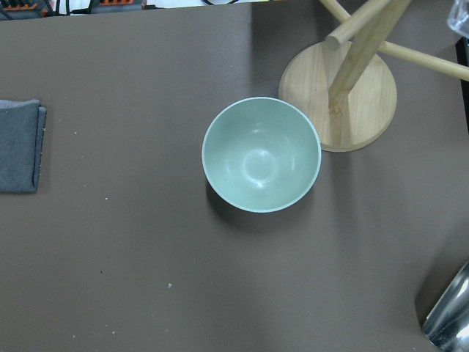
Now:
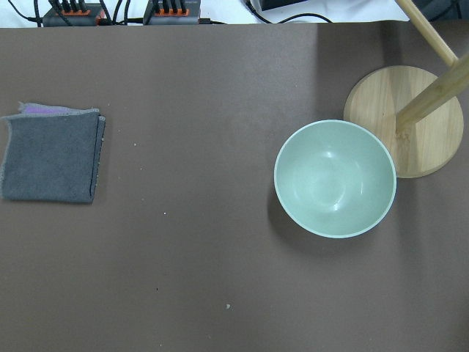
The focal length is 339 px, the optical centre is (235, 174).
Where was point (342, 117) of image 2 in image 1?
[277, 95]
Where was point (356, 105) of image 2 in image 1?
[289, 82]
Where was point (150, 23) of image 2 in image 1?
[95, 12]
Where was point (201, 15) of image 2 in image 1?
[147, 2]
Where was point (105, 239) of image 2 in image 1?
[50, 226]
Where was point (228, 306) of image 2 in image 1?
[169, 285]
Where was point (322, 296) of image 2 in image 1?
[259, 270]
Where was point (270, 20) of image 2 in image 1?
[214, 3]
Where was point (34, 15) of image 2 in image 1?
out of view
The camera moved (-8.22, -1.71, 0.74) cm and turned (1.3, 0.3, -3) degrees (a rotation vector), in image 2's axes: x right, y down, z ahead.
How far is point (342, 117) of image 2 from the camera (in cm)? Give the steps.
Match in image 1: (277, 95)
Lens distortion: small
Corrected for the turn = (277, 95) rotated by (-1.3, -0.3, 3) degrees = (279, 105)
Shift in x = 279 - 342 = -63 px
Pixels from centre = 279 - 235 = 44 px
Depth = (focal length * move right - pixels from centre * move ahead) / shift = (339 * (-8.22) - 44 * 0.74) / (-63) = (-2786.58 - 32.56) / (-63) = -2819.14 / (-63) = 44.7 cm
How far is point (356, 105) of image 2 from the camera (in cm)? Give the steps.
Match in image 1: (289, 82)
Lens distortion: small
Corrected for the turn = (289, 82) rotated by (-1.3, -0.3, 3) degrees = (291, 93)
Shift in x = 291 - 356 = -65 px
Pixels from centre = 291 - 235 = 56 px
Depth = (focal length * move right - pixels from centre * move ahead) / shift = (339 * (-8.22) - 56 * 0.74) / (-65) = (-2786.58 - 41.44) / (-65) = -2828.02 / (-65) = 43.5 cm
